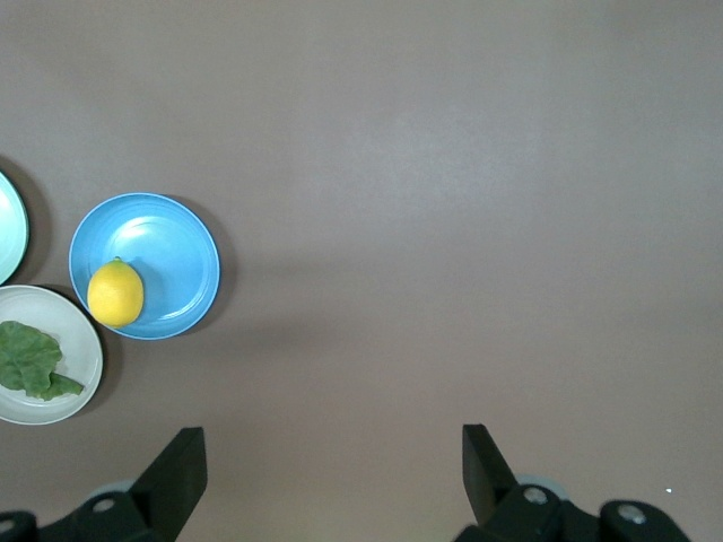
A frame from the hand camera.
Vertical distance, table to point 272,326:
0 cm
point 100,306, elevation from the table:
7 cm
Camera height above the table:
61 cm
